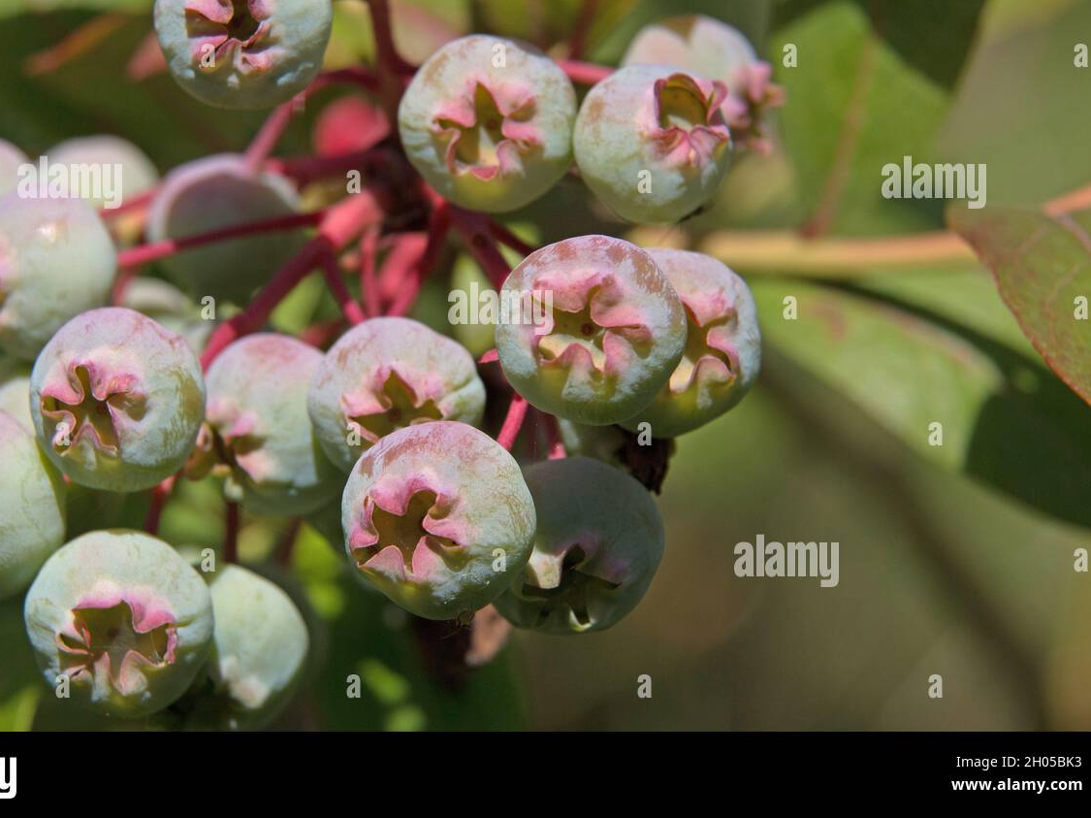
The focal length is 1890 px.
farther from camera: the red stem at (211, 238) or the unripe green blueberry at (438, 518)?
I think the red stem.

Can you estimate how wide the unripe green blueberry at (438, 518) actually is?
I'd estimate 1.1 centimetres.

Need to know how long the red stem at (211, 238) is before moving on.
Probably 1.4 centimetres.

